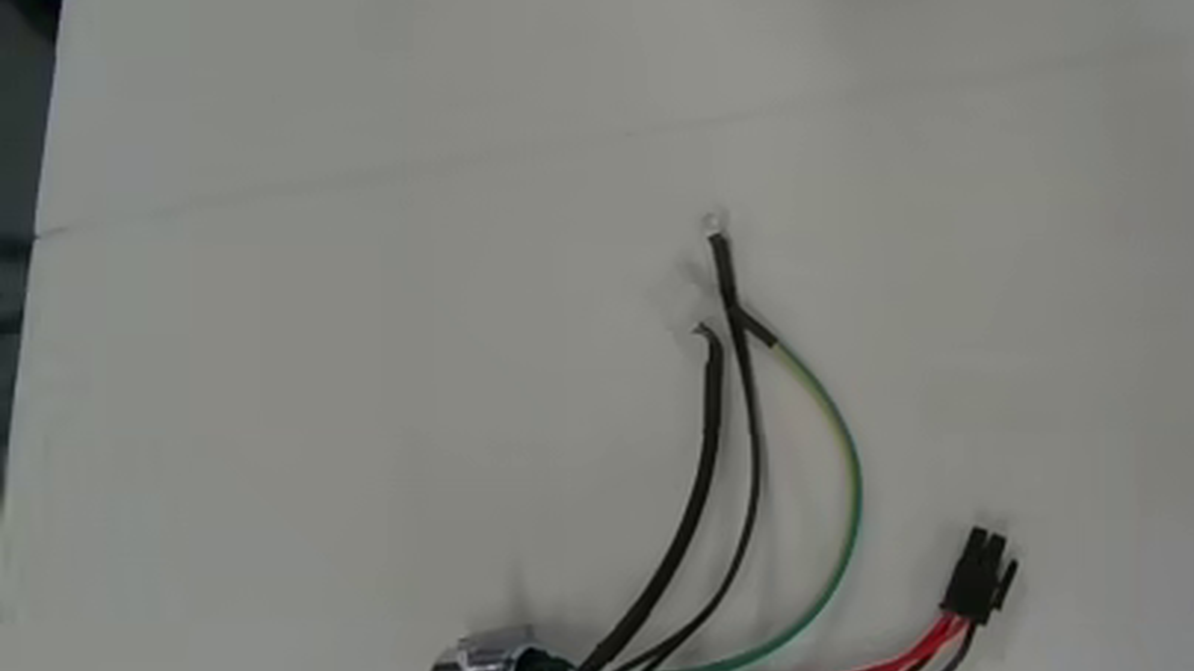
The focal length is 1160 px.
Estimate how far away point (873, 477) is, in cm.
35.1
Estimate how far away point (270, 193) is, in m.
0.427
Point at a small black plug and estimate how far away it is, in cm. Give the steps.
Location: (982, 577)
Endpoints: (965, 618), (1000, 536)
Span in the image = sqrt((1000 - 965)**2 + (618 - 536)**2) = 89 px
Real span ~ 2.5 cm
Distance = focal length * real span / span in the image = 1160 * 2.5 / 89 = 32.6 cm
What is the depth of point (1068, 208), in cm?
36.9
